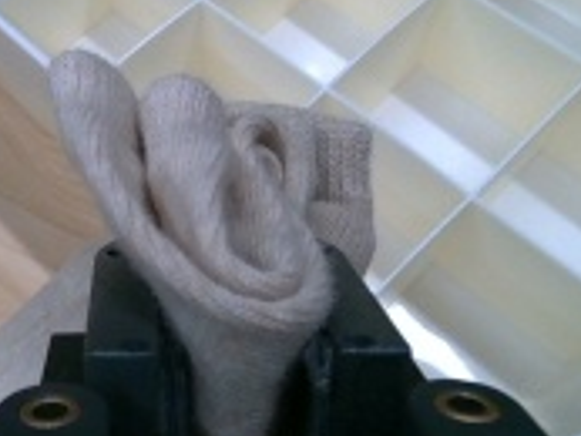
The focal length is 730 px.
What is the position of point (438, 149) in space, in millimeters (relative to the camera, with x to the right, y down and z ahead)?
(54, -26, 293)

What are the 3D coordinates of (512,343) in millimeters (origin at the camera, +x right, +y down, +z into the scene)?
(72, 42, 259)

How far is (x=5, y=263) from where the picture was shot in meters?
0.261

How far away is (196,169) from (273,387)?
2.6 cm

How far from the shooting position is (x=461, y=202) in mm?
234

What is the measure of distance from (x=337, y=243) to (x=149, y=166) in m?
0.029

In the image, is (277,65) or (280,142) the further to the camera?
(277,65)

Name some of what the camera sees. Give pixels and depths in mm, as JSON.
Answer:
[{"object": "rolled beige sock", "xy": [226, 226], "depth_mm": 81}, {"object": "tray", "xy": [515, 55], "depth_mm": 276}]

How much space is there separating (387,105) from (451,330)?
93 mm

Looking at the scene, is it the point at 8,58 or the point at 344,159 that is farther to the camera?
the point at 8,58

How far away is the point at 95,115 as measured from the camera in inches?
3.26

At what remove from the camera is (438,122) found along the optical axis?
0.298 meters

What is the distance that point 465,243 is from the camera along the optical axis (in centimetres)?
25.1

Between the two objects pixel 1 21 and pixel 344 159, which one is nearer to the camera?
pixel 344 159

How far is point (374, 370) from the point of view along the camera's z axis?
0.076 meters

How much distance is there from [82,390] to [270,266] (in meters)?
0.024

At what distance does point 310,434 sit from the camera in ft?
0.261

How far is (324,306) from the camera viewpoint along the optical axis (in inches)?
3.19
